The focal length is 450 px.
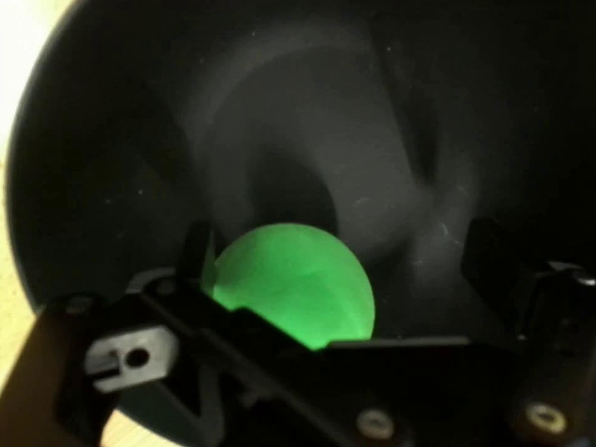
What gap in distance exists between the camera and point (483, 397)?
3.31 inches

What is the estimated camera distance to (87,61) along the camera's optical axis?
9.5cm

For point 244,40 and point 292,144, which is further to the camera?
point 292,144

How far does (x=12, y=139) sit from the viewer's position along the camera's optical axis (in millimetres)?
88

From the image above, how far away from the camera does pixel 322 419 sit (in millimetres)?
71

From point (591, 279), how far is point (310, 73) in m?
0.101

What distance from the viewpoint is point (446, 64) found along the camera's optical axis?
5.75 inches

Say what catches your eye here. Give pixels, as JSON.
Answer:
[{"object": "smooth green ball", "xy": [295, 280]}]

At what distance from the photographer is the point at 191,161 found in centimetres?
15.7

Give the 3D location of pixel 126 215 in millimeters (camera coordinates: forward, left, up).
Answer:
(140, 54, 3)

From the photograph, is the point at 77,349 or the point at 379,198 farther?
the point at 379,198

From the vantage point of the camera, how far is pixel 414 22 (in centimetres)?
14.0

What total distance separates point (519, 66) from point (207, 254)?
108 mm

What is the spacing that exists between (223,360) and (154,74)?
0.079 m

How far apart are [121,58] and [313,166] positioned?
0.081 m

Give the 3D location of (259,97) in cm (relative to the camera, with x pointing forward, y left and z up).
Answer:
(15.4, 1.3, 4.3)

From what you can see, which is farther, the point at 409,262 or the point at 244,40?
the point at 409,262

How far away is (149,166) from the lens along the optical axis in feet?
0.465
